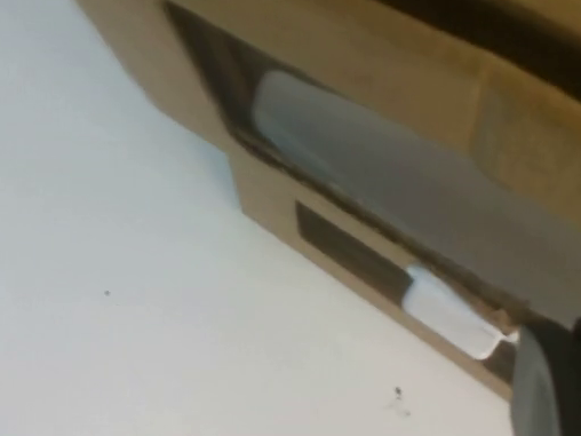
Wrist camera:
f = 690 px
The surface at column 463, row 391 sits 37.8 centimeters from the camera.
Measured in 3D, the distance from the surface at column 5, row 188 to the surface at column 42, row 372 is 13.1 centimeters.
The vector from the surface at column 463, row 391 to the surface at column 193, row 325 has a length of 16.1 centimeters.
The surface at column 5, row 188 appears at a camera distance of 47.1 centimeters.
The actual distance between the surface at column 54, row 165 and the surface at column 309, row 291 is close to 19.7 centimeters.
From the look of it, the surface at column 54, row 165 is 47.1 centimeters from the camera.
The distance between the lens and the surface at column 349, row 295 is 40.7 centimeters.
Relative to the camera, the surface at column 309, row 291 sits at a depth of 41.2 centimeters.
